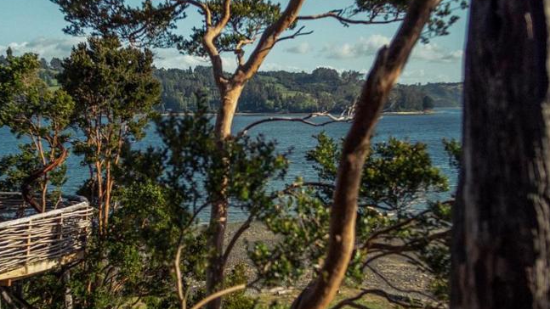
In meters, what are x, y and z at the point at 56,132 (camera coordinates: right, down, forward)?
(-4.91, -0.48, 13.82)

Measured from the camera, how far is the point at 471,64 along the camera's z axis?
2.11 m

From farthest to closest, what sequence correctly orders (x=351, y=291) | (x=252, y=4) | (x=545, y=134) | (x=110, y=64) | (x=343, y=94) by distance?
(x=343, y=94) > (x=351, y=291) > (x=110, y=64) > (x=252, y=4) > (x=545, y=134)

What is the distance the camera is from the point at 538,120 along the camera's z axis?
1934mm

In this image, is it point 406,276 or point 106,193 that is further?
point 406,276

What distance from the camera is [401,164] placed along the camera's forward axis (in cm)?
690

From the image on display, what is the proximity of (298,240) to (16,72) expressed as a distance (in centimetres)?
1000

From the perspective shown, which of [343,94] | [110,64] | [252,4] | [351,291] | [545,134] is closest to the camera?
[545,134]

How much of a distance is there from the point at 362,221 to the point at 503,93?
14.0 ft

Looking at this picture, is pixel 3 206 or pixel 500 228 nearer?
pixel 500 228

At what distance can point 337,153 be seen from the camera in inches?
304

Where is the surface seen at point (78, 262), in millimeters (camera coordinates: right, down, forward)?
(-4208, 2321, 13184)

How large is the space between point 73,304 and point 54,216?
6.04 ft

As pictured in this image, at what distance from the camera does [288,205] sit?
262 inches

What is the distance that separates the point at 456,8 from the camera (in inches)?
348

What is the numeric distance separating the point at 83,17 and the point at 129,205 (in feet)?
12.0

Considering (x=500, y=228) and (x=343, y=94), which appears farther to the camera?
(x=343, y=94)

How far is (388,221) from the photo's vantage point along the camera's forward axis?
6839 millimetres

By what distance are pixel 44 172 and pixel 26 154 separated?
4.67ft

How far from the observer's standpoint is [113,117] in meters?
13.6

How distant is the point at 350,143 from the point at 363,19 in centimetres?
637

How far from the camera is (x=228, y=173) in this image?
6633 mm

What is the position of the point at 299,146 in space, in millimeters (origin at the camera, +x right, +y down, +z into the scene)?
(2108, -702, 55925)
